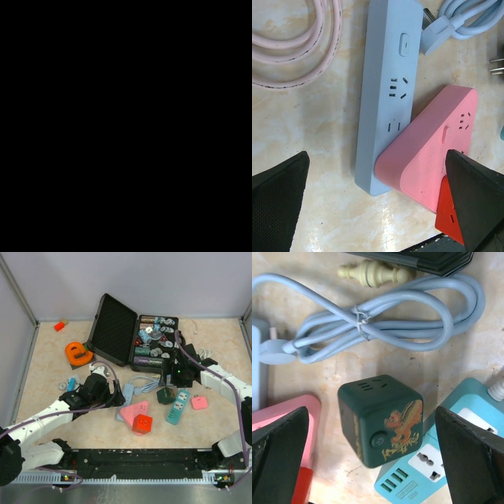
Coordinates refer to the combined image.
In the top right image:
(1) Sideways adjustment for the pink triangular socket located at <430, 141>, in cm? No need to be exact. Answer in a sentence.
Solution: For the fingers to line up with the pink triangular socket located at <430, 141>, the hand should shift 4 cm right.
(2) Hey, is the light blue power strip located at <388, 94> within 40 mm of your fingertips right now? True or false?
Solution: false
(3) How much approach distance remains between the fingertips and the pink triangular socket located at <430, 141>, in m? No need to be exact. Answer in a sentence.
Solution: Depth-wise, along the approach, the pink triangular socket located at <430, 141> lies in front of the fingers by 0.03 m.
